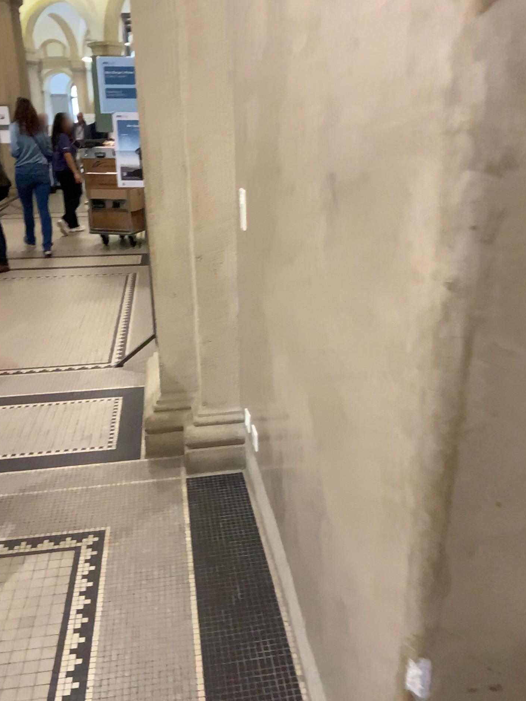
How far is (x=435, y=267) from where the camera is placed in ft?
2.15

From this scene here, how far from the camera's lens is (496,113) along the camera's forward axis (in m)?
0.57

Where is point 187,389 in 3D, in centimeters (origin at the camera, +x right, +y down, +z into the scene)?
(-34, 18, 271)

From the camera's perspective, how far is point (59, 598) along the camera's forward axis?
1.96m

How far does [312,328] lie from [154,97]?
1.53 metres

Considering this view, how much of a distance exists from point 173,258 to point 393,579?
1.91 m

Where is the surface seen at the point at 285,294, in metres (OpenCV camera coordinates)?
(0.06, -0.14, 1.53)

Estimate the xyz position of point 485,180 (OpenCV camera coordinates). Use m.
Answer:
(0.22, -0.17, 0.59)

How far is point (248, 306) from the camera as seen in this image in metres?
2.19

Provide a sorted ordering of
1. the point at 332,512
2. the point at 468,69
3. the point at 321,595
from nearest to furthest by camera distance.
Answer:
1. the point at 468,69
2. the point at 332,512
3. the point at 321,595

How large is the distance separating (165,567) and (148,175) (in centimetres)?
154

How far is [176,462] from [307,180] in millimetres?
1797

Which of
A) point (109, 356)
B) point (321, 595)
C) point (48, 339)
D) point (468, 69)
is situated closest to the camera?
point (468, 69)

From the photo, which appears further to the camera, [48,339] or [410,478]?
[48,339]

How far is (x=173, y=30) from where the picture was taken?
7.29 ft

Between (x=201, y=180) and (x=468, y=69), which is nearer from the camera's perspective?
(x=468, y=69)

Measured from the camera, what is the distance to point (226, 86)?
7.13 feet

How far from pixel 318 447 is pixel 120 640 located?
999 mm

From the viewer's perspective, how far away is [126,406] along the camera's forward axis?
3.25 metres

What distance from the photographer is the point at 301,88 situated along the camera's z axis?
3.99 ft

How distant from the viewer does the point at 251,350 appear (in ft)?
7.24

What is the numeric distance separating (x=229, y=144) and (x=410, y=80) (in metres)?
1.65

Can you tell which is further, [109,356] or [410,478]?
[109,356]
